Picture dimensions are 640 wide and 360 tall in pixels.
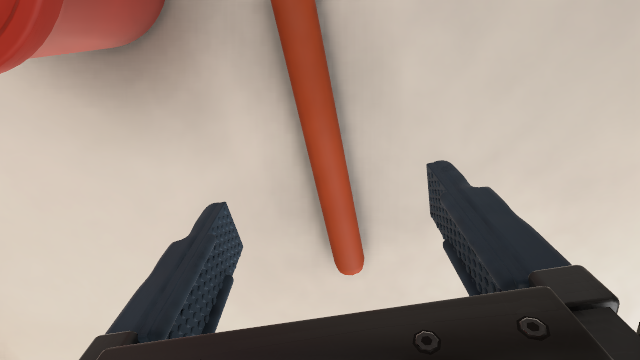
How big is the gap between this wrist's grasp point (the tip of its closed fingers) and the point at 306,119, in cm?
5.4

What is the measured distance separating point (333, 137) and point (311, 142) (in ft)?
0.043

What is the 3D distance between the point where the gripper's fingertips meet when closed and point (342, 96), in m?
0.074

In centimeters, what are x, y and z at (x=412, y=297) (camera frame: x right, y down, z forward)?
(7.6, 9.7, 25.9)

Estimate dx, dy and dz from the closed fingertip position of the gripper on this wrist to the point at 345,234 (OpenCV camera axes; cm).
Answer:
(1.3, 2.2, 5.4)

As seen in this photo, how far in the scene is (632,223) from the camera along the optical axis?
225mm

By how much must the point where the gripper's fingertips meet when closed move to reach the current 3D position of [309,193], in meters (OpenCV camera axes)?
(-0.011, -0.004, 0.066)

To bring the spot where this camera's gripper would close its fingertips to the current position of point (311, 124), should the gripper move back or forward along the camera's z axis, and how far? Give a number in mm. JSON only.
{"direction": "forward", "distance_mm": 23}

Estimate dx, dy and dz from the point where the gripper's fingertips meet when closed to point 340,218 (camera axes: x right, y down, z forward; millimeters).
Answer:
(9, 11, 48)

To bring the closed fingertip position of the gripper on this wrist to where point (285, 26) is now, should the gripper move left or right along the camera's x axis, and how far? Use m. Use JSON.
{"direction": "left", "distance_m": 0.021}

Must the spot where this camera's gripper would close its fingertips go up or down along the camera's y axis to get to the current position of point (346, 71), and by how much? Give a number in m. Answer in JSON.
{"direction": "up", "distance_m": 0.077}

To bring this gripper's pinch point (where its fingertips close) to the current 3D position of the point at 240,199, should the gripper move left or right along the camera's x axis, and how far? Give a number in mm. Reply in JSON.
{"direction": "left", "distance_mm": 60}

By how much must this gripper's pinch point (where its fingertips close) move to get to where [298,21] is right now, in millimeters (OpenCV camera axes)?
(-15, -91, 0)

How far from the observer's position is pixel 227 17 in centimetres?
17.2

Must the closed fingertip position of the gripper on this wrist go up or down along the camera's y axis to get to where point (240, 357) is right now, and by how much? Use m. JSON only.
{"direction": "down", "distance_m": 0.021}

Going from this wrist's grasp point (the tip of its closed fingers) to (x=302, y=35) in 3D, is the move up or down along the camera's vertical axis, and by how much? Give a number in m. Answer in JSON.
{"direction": "up", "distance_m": 0.085}

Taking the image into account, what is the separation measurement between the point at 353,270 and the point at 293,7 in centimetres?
16.6

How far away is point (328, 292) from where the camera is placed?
10.15 inches

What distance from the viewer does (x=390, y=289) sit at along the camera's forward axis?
25.5 cm
